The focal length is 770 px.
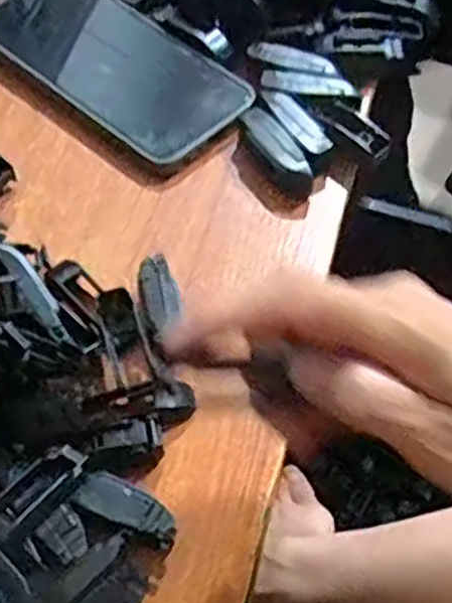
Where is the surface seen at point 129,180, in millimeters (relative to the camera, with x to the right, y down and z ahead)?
(-50, -62, 412)

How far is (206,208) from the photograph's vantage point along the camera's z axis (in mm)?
401

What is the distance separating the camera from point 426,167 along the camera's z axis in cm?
131.0

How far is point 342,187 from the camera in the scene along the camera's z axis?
1.328ft

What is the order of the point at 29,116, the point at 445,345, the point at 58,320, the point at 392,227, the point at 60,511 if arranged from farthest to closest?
the point at 392,227, the point at 29,116, the point at 58,320, the point at 60,511, the point at 445,345

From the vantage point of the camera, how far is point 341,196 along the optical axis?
0.403 metres

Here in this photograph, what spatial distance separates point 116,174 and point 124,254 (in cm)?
5.3

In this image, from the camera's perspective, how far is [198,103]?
43.1 cm

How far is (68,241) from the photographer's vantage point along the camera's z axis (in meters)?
0.392

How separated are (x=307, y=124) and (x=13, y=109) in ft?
0.537

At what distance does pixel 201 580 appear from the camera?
28.9 cm

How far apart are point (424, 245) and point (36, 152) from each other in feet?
1.524

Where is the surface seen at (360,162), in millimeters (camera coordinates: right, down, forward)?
(70, -71, 407)

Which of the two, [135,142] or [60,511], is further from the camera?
[135,142]

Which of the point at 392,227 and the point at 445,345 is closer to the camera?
the point at 445,345

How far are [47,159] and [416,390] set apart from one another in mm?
272

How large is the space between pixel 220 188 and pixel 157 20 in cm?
12.5

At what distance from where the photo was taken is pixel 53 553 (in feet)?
0.917

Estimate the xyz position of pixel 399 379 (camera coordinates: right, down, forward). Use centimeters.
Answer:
(5.0, 2.2, 22.0)

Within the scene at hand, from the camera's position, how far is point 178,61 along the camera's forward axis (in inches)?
17.54

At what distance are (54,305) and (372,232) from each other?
19.66 inches

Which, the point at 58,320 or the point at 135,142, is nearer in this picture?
the point at 58,320

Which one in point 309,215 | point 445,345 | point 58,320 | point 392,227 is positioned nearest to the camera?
point 445,345
